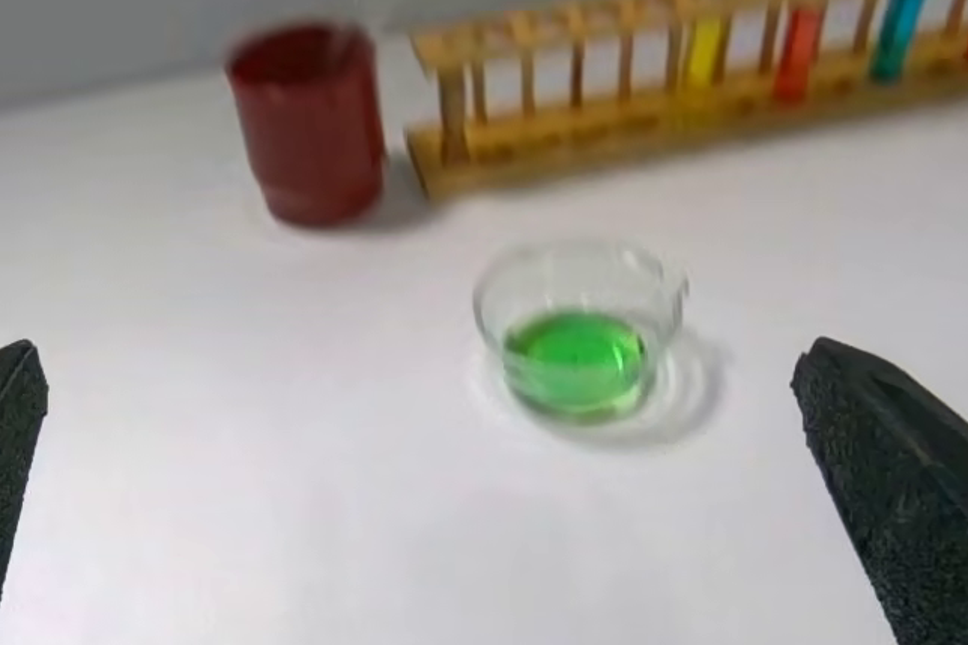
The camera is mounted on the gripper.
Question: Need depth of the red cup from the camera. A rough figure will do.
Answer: 20 inches

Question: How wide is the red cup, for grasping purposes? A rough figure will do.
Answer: 3 inches

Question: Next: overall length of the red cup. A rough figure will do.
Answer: 4 inches

